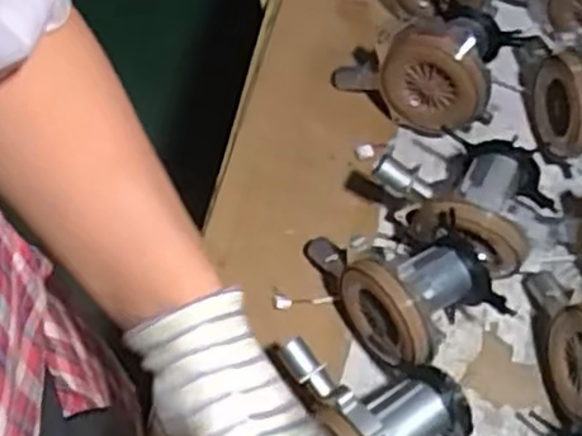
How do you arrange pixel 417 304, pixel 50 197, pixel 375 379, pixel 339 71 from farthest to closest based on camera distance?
pixel 339 71
pixel 375 379
pixel 417 304
pixel 50 197

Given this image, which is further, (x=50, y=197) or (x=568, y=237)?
(x=568, y=237)

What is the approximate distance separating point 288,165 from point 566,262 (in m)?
0.28

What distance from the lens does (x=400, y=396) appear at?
2.146 ft

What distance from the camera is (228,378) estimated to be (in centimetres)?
35.2

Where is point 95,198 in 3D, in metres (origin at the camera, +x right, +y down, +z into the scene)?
(-0.090, -0.009, 0.374)

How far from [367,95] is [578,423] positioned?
37.5 centimetres

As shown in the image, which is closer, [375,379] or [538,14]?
[375,379]

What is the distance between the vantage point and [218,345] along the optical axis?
357mm

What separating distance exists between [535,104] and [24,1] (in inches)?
23.65

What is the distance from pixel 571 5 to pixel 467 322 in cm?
34.0

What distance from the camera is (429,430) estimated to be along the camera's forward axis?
25.36 inches

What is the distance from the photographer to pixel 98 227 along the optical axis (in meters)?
0.37

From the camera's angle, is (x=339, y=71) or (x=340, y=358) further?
(x=339, y=71)

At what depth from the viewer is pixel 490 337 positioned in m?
0.76

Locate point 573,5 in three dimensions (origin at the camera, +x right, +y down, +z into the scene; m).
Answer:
(0.278, -0.209, 0.857)

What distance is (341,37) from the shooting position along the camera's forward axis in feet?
2.90

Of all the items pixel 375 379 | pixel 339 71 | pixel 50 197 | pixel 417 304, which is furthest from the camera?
pixel 339 71

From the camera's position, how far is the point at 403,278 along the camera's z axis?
65.1cm

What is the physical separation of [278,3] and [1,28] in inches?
25.57

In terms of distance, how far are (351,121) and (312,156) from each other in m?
0.06

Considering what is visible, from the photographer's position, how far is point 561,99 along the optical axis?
810 millimetres

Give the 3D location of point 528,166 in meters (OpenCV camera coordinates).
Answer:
(0.207, -0.044, 0.747)
